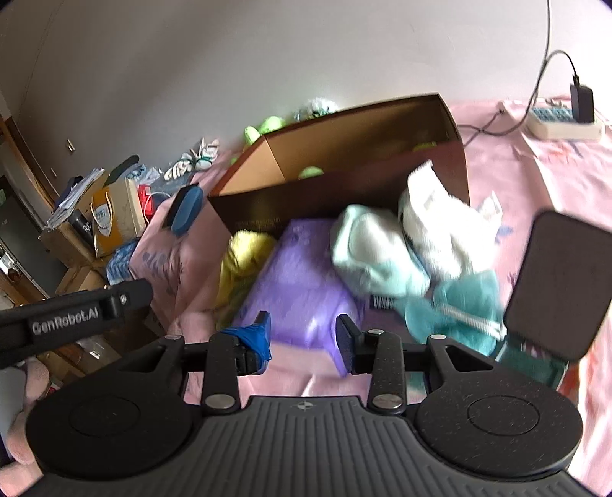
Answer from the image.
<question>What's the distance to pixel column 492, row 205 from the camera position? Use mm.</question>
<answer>It's roughly 269 mm from the lens.</answer>
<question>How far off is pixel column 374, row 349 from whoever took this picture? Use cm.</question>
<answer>Looks like 9.2 cm.</answer>
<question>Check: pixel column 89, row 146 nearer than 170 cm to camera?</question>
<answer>Yes</answer>
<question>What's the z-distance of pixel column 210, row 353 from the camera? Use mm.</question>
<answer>76 mm, roughly.</answer>
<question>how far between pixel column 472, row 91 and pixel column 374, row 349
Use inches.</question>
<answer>27.5 in or so.</answer>
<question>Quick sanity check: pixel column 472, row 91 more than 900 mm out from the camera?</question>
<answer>No</answer>
